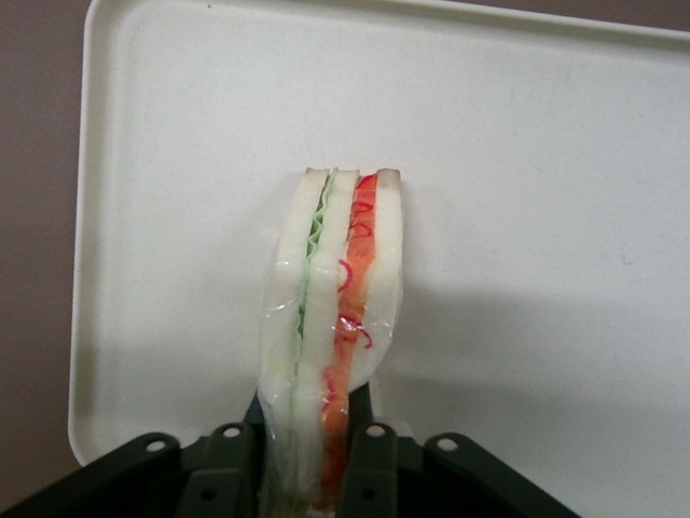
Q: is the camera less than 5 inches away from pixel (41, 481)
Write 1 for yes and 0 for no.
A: 0
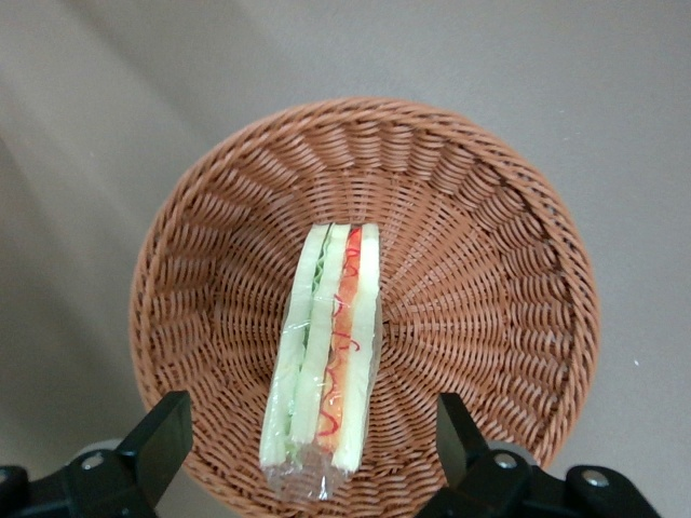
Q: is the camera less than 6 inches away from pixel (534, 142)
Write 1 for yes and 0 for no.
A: 0
